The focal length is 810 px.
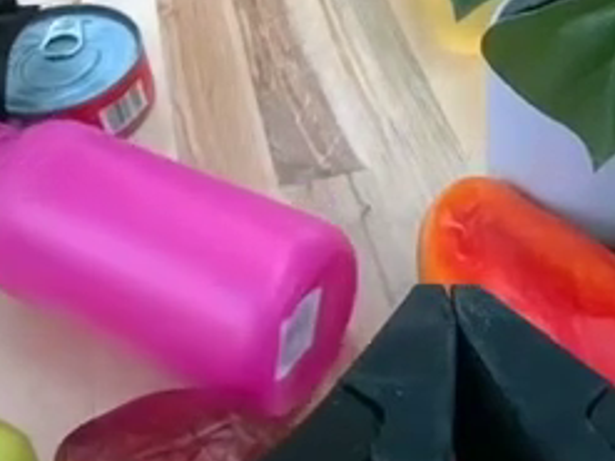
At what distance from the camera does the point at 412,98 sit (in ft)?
1.334

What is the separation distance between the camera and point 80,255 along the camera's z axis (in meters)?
0.283

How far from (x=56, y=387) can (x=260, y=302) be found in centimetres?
11.2

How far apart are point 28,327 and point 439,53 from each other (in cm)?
24.3

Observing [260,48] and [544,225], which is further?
[260,48]

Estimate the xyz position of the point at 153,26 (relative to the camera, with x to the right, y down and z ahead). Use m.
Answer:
(-0.088, -0.118, 0.467)

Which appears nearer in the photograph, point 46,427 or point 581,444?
point 581,444

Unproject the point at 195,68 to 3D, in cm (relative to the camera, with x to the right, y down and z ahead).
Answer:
(-6.0, -8.8, 43.8)

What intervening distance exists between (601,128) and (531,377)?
0.142 metres

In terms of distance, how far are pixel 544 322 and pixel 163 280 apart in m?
0.126

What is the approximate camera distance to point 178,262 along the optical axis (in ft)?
0.881

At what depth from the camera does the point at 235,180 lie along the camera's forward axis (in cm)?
38.3

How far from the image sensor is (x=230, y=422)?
0.243 metres

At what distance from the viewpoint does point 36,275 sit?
0.973 feet

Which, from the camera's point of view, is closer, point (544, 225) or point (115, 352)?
point (544, 225)

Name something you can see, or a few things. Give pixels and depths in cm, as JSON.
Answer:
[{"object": "waxy red-orange pepper", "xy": [553, 287], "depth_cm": 26.7}]

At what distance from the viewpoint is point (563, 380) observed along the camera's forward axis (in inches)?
2.95

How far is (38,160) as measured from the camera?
0.996 ft
